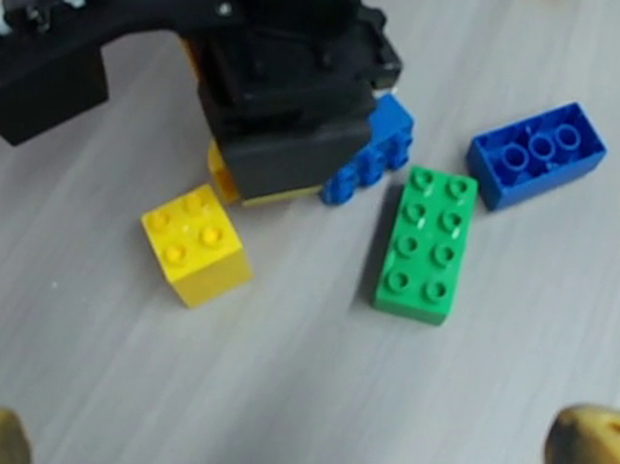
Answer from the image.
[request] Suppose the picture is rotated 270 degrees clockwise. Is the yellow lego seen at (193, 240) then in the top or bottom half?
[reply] bottom
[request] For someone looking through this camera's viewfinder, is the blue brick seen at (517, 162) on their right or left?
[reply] right
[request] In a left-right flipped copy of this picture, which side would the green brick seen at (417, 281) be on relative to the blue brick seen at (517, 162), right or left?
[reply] right
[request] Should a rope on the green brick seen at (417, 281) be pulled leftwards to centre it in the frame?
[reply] yes
